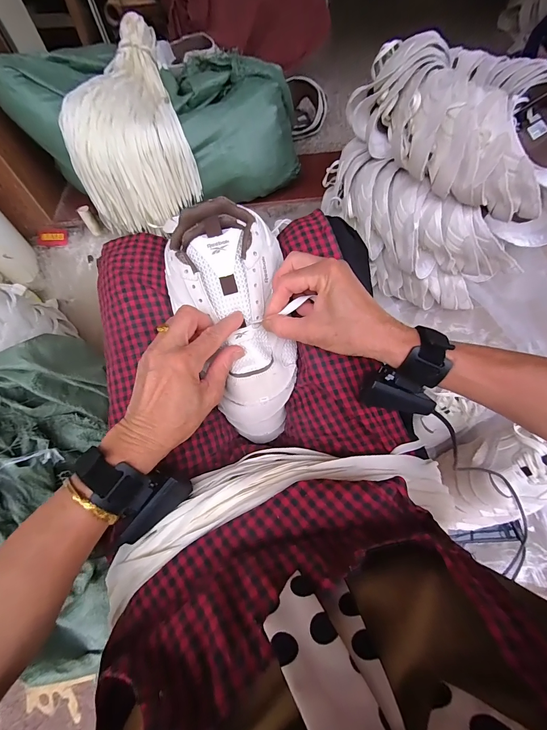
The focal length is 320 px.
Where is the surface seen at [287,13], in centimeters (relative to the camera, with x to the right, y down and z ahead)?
(4.0, -100.2, 91.3)

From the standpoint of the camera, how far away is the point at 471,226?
62.2 centimetres

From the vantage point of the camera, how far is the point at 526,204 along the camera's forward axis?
0.575m

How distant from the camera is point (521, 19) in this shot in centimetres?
118.1

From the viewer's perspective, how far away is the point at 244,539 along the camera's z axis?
26.0 cm

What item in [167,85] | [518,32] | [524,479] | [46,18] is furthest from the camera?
[518,32]

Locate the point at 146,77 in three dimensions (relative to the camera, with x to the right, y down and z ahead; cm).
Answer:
(-30.3, -68.4, 76.1)

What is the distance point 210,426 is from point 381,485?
199mm

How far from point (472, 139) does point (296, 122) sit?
67.8cm

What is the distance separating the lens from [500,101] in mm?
531

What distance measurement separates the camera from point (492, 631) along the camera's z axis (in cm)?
16.7

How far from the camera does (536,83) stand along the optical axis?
1.851 ft

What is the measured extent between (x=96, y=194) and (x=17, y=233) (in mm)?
298

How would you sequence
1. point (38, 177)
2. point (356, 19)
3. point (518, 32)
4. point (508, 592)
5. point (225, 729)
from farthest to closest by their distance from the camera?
point (356, 19), point (518, 32), point (38, 177), point (508, 592), point (225, 729)

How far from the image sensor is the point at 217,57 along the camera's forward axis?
74.1cm

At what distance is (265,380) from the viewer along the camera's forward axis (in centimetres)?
33.8

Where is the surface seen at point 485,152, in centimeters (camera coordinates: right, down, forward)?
(35.9, -35.9, 54.2)

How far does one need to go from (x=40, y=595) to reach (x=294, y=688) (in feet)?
0.607

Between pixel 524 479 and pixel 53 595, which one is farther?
pixel 524 479

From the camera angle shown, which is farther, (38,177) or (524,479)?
(38,177)

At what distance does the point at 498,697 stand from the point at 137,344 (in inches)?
14.30

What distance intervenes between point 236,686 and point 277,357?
25.6cm

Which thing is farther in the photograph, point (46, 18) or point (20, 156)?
point (46, 18)
